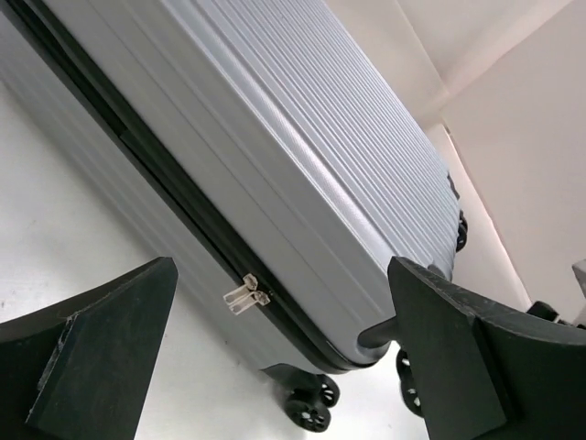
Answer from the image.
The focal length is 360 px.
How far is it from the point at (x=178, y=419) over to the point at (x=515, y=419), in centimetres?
Just about 34.0 cm.
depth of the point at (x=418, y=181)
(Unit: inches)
Roughly 15.3 in from the viewpoint.
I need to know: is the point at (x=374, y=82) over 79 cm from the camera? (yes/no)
No
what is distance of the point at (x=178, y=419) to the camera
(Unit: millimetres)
Roughly 330 mm from the viewpoint.
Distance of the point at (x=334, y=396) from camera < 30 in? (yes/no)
Yes
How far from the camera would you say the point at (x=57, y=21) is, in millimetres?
Roughly 297 mm from the viewpoint.
